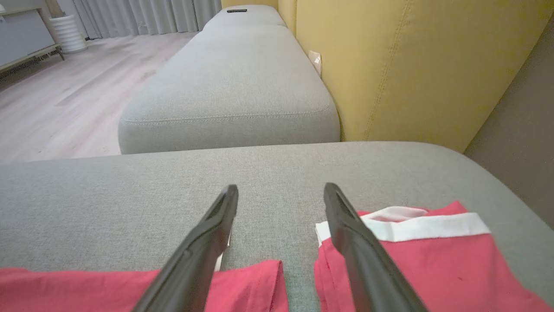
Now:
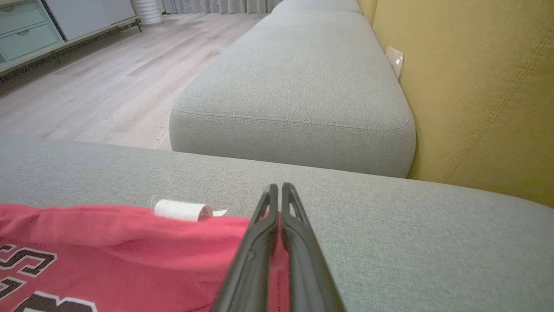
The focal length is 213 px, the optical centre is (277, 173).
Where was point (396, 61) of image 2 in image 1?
[315, 61]
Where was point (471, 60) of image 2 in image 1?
[361, 50]
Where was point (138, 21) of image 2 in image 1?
[59, 48]
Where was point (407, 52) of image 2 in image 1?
[323, 52]
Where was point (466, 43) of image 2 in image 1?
[356, 38]
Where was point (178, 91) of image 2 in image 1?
[118, 113]
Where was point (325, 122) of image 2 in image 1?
[264, 113]
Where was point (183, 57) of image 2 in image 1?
[117, 80]
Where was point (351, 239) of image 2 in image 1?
[290, 180]
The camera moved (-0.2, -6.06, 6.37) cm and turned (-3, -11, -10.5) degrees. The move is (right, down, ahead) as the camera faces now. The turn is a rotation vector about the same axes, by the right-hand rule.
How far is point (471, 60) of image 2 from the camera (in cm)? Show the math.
Match in image 1: (361, 50)
Lens distortion: too large to triangulate
Depth by eye ~ 31.8 cm
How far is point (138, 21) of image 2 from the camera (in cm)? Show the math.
Match in image 1: (59, 48)
Lens distortion: too large to triangulate
Depth by eye ~ 243.1 cm
